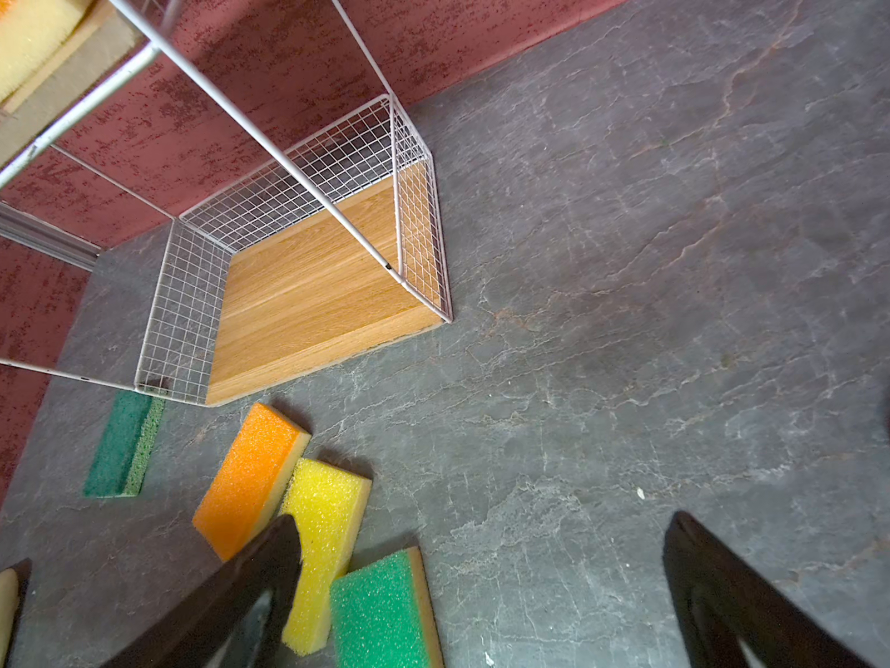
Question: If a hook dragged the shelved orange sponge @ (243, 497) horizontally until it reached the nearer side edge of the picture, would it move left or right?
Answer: left

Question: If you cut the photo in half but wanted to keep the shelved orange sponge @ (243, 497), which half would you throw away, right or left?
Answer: right

